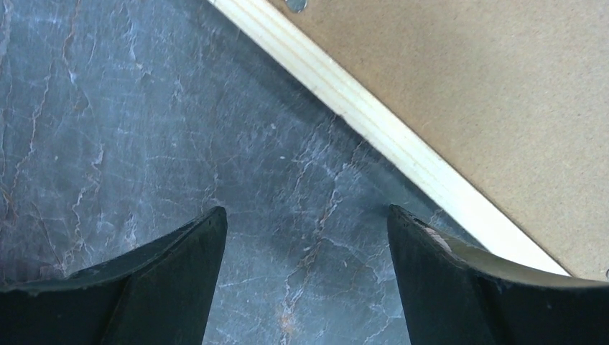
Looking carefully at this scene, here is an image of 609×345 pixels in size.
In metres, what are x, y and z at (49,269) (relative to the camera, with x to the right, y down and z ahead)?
(-0.169, 0.062, 0.200)

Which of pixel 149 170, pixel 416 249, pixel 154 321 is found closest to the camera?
pixel 154 321

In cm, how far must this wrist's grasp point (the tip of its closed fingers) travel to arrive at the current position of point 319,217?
1.3

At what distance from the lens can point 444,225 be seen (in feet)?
0.492

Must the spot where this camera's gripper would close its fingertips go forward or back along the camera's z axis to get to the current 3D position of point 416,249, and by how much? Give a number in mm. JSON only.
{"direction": "back", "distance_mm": 42}

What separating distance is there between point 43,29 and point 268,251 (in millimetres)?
160

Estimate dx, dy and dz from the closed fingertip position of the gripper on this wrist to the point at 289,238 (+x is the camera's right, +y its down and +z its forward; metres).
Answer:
(-0.009, 0.016, 0.016)

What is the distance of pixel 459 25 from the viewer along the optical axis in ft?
0.381

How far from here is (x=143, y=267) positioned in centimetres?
7.7

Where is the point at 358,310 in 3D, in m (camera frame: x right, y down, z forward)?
(0.027, 0.076, 0.172)

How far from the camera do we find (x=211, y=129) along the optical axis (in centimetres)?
15.5

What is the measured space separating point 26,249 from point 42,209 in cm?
3.6

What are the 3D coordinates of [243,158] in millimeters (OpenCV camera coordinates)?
(-33, -8, 157)

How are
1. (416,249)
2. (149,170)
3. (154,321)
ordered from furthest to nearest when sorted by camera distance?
(149,170) → (416,249) → (154,321)

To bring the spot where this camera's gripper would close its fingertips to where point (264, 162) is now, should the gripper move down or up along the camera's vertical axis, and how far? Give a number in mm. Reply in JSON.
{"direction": "up", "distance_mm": 24}

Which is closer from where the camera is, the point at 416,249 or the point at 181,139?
the point at 416,249

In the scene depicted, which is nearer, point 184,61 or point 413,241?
point 413,241

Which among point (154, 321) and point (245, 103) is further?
point (245, 103)

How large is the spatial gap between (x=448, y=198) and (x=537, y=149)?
4.1cm

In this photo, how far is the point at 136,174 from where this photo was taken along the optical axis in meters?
0.169

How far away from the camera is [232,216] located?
0.549 ft

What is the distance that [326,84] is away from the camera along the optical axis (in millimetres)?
121

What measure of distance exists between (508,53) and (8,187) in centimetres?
27.2

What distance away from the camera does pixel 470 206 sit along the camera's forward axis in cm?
12.5

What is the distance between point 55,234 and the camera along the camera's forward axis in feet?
0.627

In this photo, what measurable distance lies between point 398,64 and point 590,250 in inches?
4.53

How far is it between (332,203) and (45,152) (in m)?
0.165
